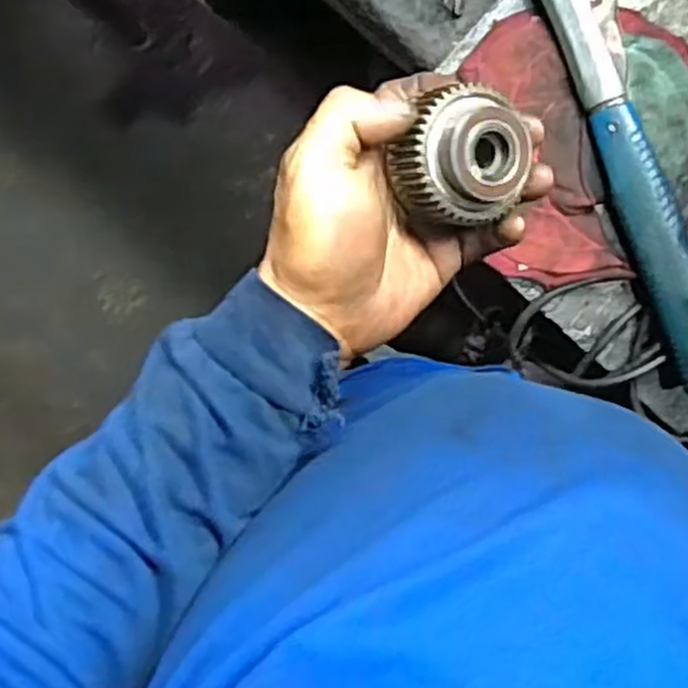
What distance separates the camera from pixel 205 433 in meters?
0.355

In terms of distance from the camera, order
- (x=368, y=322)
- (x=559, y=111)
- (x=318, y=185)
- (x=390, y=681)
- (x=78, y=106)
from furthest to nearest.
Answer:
(x=78, y=106), (x=559, y=111), (x=368, y=322), (x=318, y=185), (x=390, y=681)

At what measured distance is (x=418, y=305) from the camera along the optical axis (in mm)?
379

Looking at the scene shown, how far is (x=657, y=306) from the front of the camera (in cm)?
45.1

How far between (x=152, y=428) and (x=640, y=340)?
29.6cm

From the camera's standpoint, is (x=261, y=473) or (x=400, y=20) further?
(x=400, y=20)

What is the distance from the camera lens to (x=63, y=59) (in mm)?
1301

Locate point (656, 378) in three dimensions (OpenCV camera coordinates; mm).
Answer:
(199, 22, 495)

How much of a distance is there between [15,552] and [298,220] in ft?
0.586

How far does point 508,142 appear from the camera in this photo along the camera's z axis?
0.343 m

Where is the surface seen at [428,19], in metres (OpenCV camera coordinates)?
(0.054, -0.206, 0.494)

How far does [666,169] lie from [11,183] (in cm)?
120.3

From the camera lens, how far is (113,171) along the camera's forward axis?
4.458ft

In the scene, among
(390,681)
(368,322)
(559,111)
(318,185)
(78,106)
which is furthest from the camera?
(78,106)

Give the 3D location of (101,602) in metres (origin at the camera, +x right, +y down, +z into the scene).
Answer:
(-0.098, 0.104, 0.353)

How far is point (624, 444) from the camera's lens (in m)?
0.349

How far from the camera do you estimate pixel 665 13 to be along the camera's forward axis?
1.505 feet

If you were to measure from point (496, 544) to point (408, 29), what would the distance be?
0.343 metres

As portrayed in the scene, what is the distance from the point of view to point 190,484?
1.175 ft

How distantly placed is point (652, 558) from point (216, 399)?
0.611 ft

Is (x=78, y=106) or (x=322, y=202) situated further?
(x=78, y=106)

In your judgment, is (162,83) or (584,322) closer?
(584,322)

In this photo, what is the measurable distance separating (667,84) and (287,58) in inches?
32.31
